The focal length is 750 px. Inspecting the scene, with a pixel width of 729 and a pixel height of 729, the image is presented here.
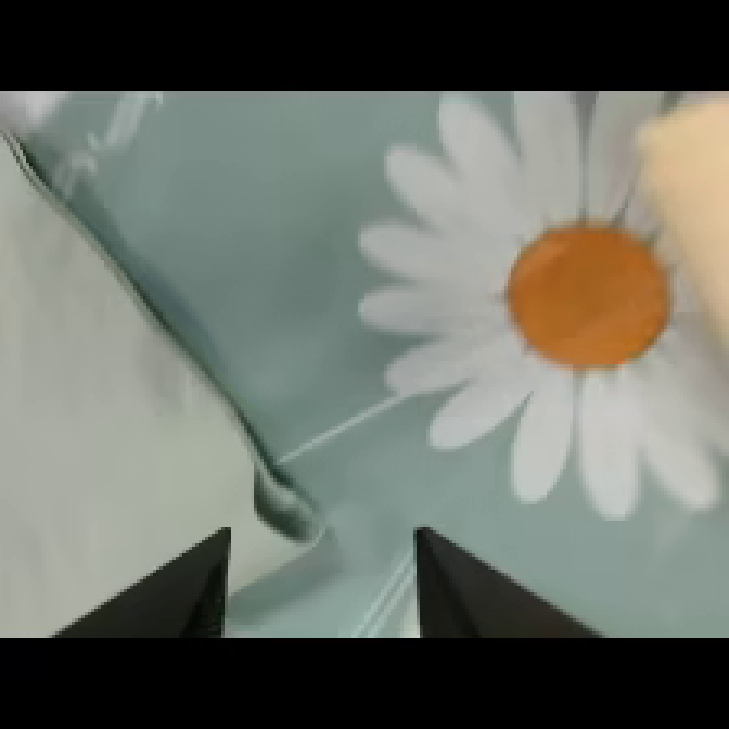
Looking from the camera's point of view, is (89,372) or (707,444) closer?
(707,444)

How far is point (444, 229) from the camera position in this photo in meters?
0.20

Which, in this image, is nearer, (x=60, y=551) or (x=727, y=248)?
(x=727, y=248)

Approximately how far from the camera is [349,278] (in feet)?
0.71

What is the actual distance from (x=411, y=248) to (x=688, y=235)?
0.07 meters

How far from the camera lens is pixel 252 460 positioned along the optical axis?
260 millimetres

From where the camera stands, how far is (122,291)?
0.26 m

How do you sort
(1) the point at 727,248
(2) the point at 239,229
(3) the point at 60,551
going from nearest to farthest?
(1) the point at 727,248, (2) the point at 239,229, (3) the point at 60,551

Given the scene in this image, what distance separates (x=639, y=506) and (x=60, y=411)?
21.3cm

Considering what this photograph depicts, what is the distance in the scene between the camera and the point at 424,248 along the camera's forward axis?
0.661 feet

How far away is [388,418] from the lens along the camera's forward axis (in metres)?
0.23

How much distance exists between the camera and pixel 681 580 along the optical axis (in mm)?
203

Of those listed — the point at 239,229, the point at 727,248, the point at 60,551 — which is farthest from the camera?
the point at 60,551

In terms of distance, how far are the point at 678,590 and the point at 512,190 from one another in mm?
117

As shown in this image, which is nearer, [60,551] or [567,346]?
[567,346]

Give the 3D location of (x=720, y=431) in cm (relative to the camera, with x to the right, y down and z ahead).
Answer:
(10.0, 0.6, 18.5)

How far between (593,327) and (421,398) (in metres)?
0.05

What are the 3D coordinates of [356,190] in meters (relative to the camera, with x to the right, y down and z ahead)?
(0.011, -0.059, 0.205)

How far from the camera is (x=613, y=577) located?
0.21 meters

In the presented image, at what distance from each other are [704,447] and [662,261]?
48 millimetres

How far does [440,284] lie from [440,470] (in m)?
0.06

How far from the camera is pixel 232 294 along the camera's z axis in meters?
0.24

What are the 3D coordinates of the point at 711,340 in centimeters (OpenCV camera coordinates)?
(9.4, -1.6, 17.9)
